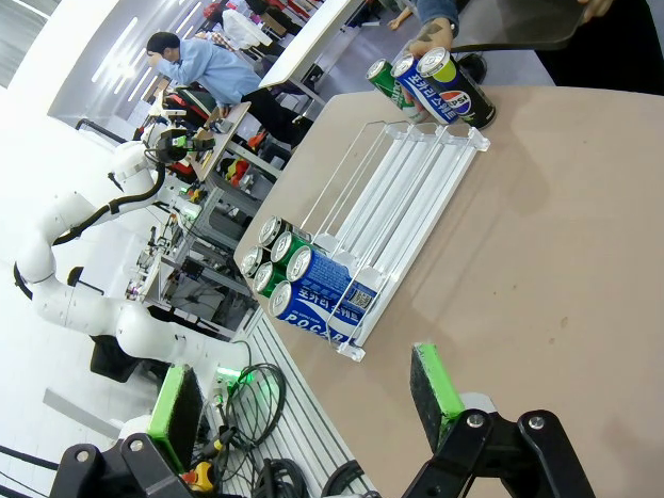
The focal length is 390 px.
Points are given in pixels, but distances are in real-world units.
As the crow flies, pixel (81, 359) to pixel (375, 371) is 121.6 in.
Relative to the camera, pixel (239, 344) sits at a depth of 44.0 in.
The segment joining pixel (354, 176) and pixel (369, 392) has a length of 18.1 in.
Pixel (354, 176) sits 31.7 in from the camera.
The range from the camera to pixel (81, 359) is 104.0 in.
The estimated distance from pixel (81, 205) to pixel (239, 344) is 24.0 in.
